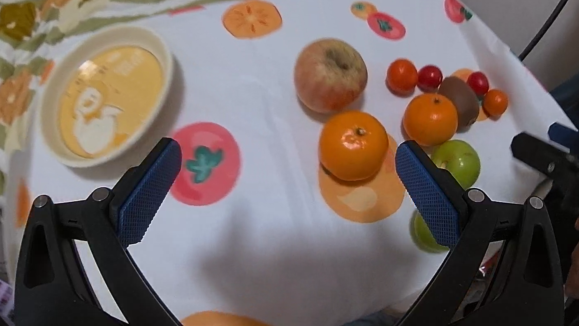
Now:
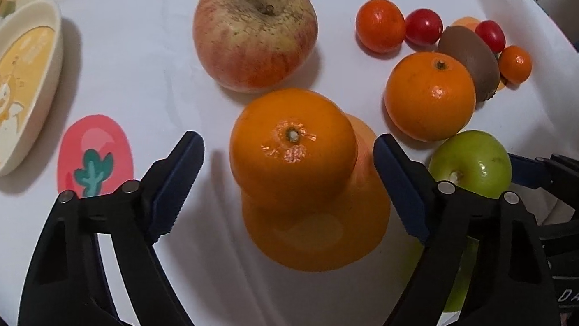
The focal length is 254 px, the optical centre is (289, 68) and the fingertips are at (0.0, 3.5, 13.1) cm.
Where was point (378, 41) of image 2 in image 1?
[400, 86]
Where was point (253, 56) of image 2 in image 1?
[337, 92]
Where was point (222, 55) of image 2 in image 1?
[320, 90]
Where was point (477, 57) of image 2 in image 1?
[463, 98]
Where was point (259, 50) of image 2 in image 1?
[341, 89]
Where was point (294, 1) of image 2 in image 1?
[357, 61]
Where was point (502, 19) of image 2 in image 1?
[490, 69]
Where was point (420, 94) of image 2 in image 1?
[424, 117]
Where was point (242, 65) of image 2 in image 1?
[330, 96]
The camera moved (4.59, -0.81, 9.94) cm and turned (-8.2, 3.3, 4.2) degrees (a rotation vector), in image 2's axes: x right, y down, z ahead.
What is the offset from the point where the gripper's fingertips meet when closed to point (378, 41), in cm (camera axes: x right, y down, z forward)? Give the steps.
In image 1: (400, 86)
Lens distortion: small
With the camera's turn undone = (400, 86) rotated by (8.2, -3.3, -4.2) degrees = (383, 42)
Shift in x = 383 - 378 = 5 px, too small to triangulate
Depth ≈ 16.7 cm
Right of the camera ≈ 6.2 cm
Down from the camera ≈ -1.8 cm
From the fingertips = (right, down, depth) - fingertips = (6.2, -1.8, 16.7) - (0.0, 3.5, 13.1) = (6.2, -5.3, 3.6) cm
Is that point where the fingertips would close? no
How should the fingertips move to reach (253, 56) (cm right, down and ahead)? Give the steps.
In image 1: (337, 92)
Lens distortion: small
With the camera's turn undone = (337, 92) rotated by (8.2, -3.3, -4.2) degrees = (322, 53)
Shift in x = 322 - 253 = 69 px
Pixels from centre = 322 - 289 = 33 px
Depth = (focal length * move right - pixels from centre * move ahead) / shift = (254 * 4.59 - 33 * 9.94) / 69 = (1165.86 - 328.02) / 69 = 837.84 / 69 = 12.1 cm
Right of the camera = (x - centre x) * depth / focal length = (253 - 289) * 12.1 / 254 = -1.7 cm
Down from the camera = (y - centre y) * depth / focal length = (56 - 68) * 12.1 / 254 = -0.6 cm
From the fingertips = (right, down, depth) - fingertips = (-1.7, -0.6, 12.1) - (0.0, 3.5, 13.1) = (-1.7, -4.1, -1.0) cm
Is that point where the fingertips would close? no
